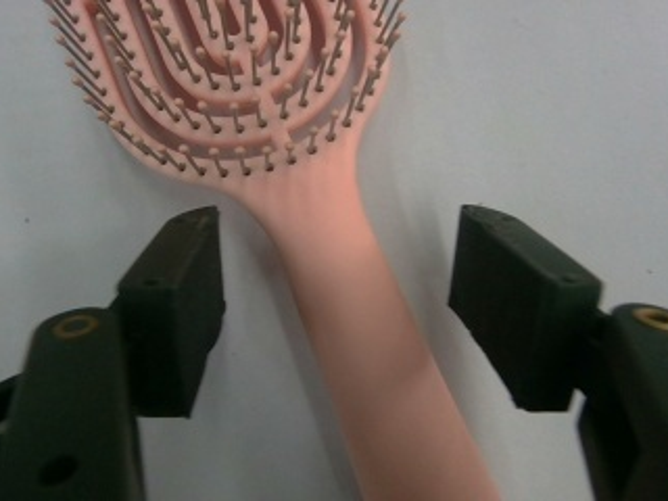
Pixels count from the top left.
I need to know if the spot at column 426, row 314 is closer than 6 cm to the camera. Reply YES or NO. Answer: NO
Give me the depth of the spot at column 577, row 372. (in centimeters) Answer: 7.5 cm
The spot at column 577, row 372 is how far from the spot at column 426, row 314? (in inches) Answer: 1.9 in
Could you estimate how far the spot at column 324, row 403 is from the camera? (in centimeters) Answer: 11.6 cm
